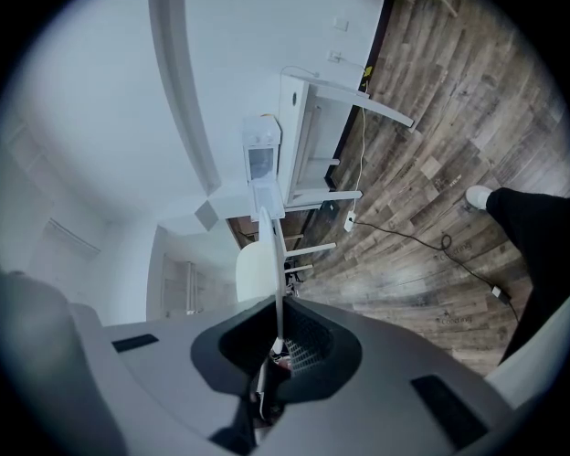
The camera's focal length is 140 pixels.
> How far does the surface at (380, 206) lie from the point of view of this shot? Report lengths in inches.
38.8in
> how far away is the surface at (169, 291) from the camera in this shot
Report lengths in inches.
89.1in
> Now determine: the surface at (367, 305) or the surface at (226, 118), which is farther from the camera?
the surface at (367, 305)
> Please tell me the depth of the surface at (338, 120) as seen from the camera. Report lengths in inches.
40.4in
